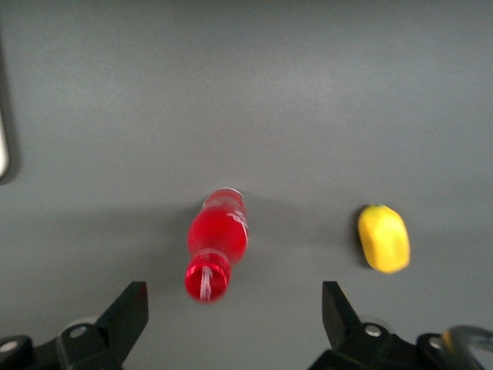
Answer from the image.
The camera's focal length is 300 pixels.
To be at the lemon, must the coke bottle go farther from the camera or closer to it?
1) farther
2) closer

1

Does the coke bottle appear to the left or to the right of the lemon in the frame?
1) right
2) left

2

